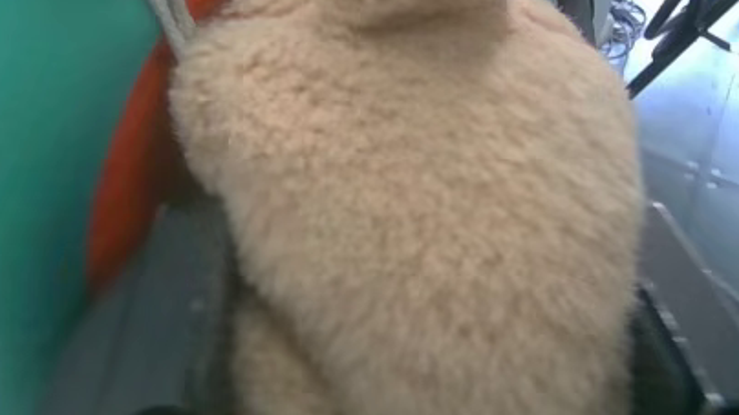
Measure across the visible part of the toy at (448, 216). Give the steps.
Real size ≈ 4.2 cm
Endpoints: (227, 216), (641, 216)
Apparent size = 641 − 227 = 414 px
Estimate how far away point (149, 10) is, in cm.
7.8
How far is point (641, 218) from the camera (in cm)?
7.3
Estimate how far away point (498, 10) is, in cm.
7.5
